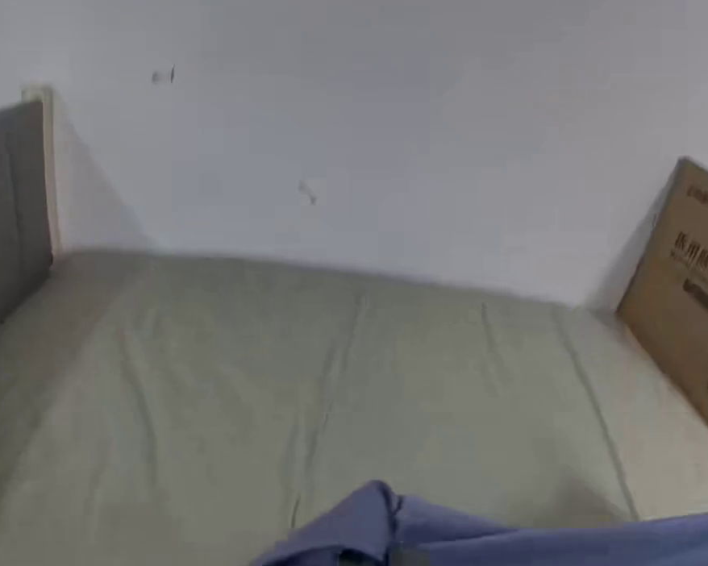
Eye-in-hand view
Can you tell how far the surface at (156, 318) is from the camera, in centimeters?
77
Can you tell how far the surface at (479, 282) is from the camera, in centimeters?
114
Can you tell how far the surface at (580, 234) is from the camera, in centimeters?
110
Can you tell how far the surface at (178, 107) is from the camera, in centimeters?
88
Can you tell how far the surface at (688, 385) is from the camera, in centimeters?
88
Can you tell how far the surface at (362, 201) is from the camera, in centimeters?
101
